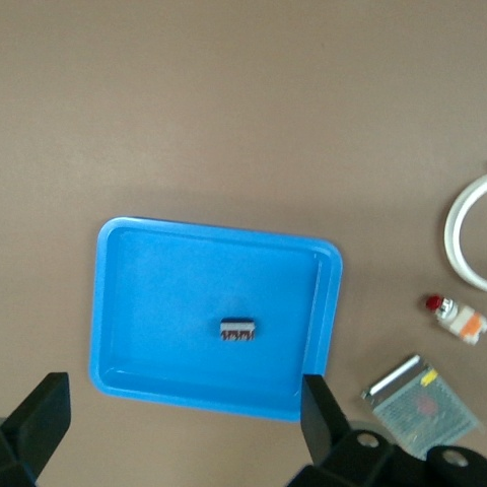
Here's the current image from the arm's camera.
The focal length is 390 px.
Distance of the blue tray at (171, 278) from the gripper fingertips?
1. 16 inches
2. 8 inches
1
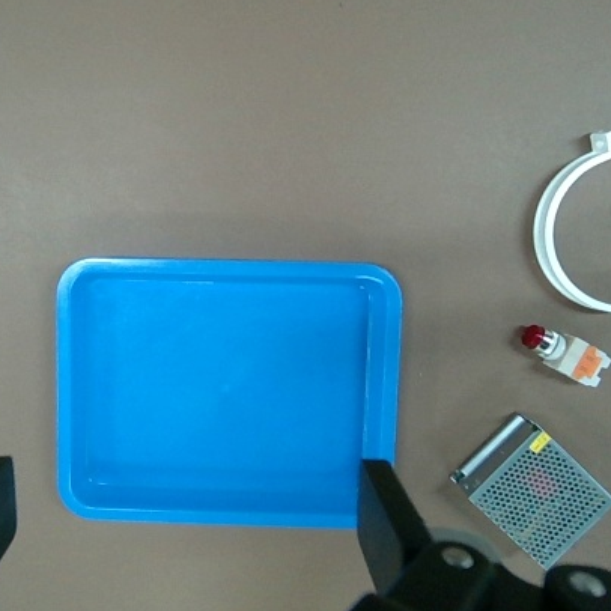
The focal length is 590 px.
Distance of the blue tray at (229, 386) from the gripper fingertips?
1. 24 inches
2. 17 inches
2
